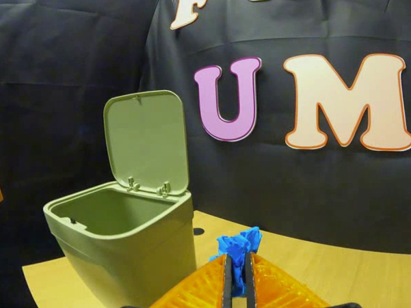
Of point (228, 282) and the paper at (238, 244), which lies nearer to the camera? point (228, 282)
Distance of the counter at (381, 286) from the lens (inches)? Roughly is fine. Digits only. 11
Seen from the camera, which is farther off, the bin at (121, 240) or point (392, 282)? point (392, 282)
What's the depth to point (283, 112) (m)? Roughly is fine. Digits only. 0.60
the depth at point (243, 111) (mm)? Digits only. 668
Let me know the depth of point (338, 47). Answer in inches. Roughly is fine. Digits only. 18
